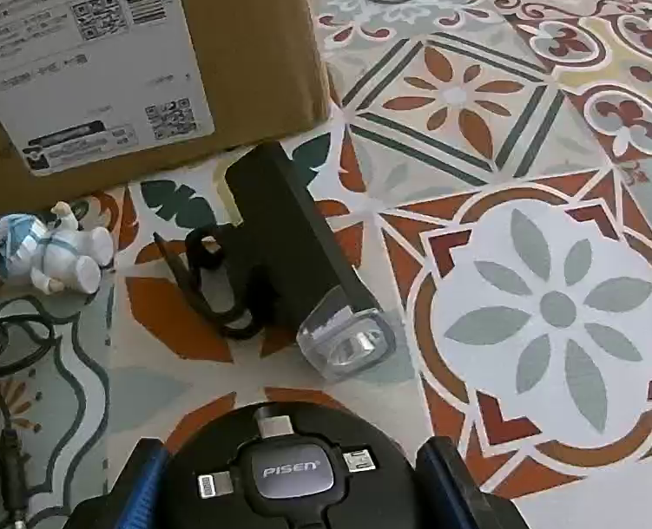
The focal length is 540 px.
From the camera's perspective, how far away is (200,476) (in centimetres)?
9.6

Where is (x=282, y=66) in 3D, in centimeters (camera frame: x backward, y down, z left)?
(-17.4, -6.8, 1.4)

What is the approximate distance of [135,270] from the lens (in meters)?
0.179

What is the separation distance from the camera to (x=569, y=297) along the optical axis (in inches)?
5.78

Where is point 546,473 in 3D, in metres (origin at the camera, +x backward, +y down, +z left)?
(-0.120, 0.052, -0.057)

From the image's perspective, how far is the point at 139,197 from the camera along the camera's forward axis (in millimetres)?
200

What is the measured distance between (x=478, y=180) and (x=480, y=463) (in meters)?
0.095

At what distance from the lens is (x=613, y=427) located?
123mm

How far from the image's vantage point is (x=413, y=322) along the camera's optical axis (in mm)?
151

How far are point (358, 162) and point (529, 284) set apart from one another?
0.245 feet

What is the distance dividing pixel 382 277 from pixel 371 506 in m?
0.080

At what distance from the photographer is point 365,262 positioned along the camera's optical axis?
16.5cm

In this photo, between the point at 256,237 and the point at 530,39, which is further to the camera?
the point at 530,39

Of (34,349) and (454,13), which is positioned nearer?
(34,349)

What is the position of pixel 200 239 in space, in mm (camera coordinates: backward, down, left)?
(-161, -8, 38)

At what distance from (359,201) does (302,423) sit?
0.304 feet

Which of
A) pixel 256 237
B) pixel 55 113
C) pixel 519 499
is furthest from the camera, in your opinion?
pixel 55 113

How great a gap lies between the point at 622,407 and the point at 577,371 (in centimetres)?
1.7

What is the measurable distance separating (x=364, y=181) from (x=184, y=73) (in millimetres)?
72

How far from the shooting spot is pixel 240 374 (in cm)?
15.0

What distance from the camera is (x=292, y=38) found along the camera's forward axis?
16.6 cm

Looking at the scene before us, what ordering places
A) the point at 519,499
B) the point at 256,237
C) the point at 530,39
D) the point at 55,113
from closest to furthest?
the point at 519,499 < the point at 256,237 < the point at 55,113 < the point at 530,39
